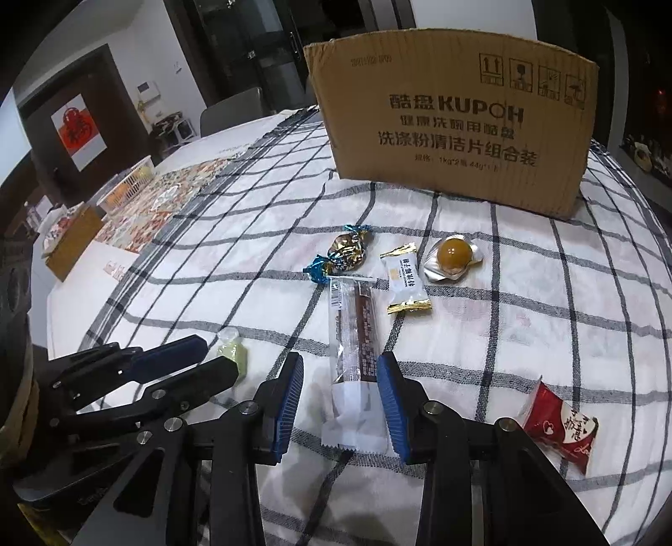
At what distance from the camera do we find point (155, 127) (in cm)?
141.5

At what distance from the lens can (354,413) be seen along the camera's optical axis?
4.33 inches

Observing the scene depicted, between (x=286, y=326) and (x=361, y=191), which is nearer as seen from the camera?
(x=286, y=326)

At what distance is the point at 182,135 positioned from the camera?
154.8 cm

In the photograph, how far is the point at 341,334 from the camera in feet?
0.45

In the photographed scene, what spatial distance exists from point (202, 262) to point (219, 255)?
0.077 ft

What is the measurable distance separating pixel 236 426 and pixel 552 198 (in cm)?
25.5

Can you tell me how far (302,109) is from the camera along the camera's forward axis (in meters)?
0.58

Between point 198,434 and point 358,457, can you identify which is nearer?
point 198,434

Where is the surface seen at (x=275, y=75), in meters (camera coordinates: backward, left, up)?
(-1.223, 0.422, 1.398)

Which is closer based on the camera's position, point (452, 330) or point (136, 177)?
point (452, 330)

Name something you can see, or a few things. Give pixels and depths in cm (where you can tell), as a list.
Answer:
- cardboard box (458, 122): 14.8 cm
- white basket (128, 183): 56.8 cm
- long clear-wrapped brown bar (355, 336)
- patterned mat (168, 202): 40.5 cm
- yellow jelly cup (454, 256): 15.4 cm
- pale green wrapped candy (230, 353)

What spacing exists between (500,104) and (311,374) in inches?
8.64

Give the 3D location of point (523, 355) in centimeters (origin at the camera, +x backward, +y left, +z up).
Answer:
(-11.6, -10.4, -3.7)

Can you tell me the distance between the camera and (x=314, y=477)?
105 millimetres

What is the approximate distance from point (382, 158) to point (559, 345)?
20.2 cm

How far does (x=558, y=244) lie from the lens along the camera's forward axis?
0.15 metres

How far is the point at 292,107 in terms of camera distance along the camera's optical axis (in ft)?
4.66
